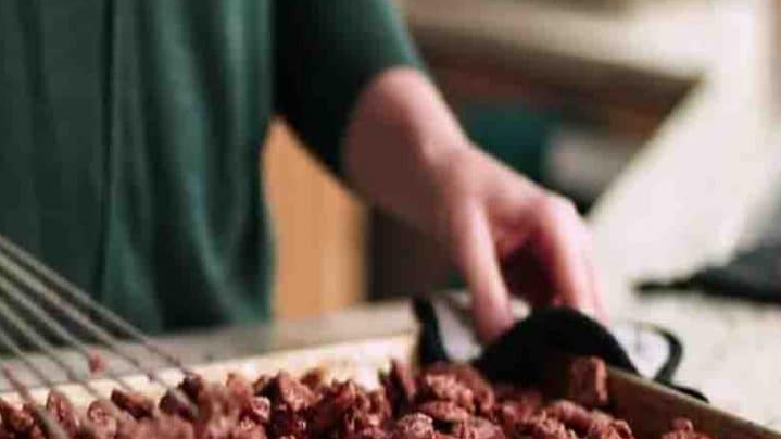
What is the depth value of point (780, 289), in cm? Number only.
Answer:
139
Checking: how far is the black oven mitt from my camera right now, in cm? Number only.
Answer:
120
The black oven mitt located at (550, 339) and point (102, 63): distance, in cm? Number only.
Answer:
30
Can you measure point (176, 305) to point (116, 198), in cm? Number only.
Answer:
9
What's the distance from my viewpoint to point (116, 198), in cm? Number only.
Answer:
137
How far back from the lens is point (102, 63), in cm? Number only.
Answer:
134
